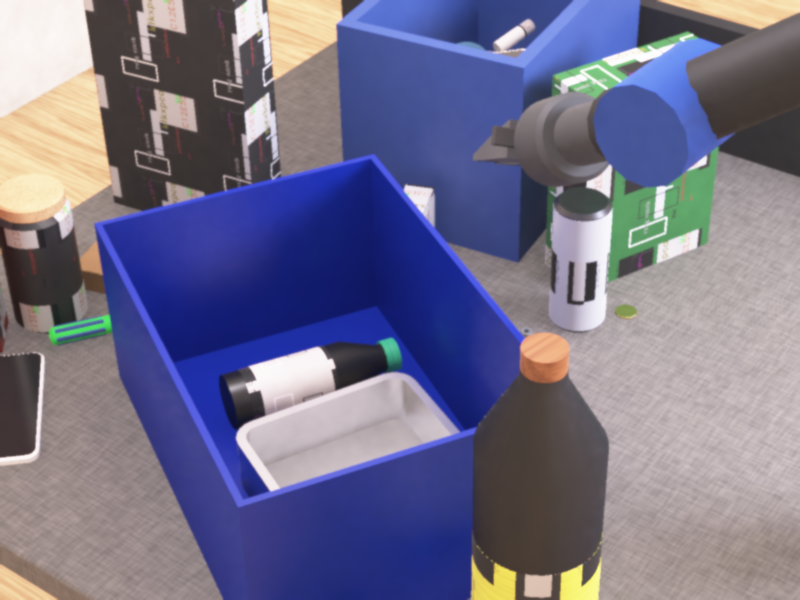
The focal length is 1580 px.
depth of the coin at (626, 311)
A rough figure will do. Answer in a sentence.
The coin at (626, 311) sits about 1.5 m away.
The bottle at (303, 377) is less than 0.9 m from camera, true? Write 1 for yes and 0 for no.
0
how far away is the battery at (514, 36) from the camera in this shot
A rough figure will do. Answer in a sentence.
That's 1.7 m.
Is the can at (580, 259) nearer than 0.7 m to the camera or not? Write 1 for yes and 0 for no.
0
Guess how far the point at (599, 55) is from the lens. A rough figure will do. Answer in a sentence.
The depth is 1.6 m.
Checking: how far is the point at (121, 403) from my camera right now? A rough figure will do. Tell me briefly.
About 1.4 m from the camera.
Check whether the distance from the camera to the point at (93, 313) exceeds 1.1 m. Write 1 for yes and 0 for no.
1
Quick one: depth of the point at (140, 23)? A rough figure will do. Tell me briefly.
1.5 m from the camera.
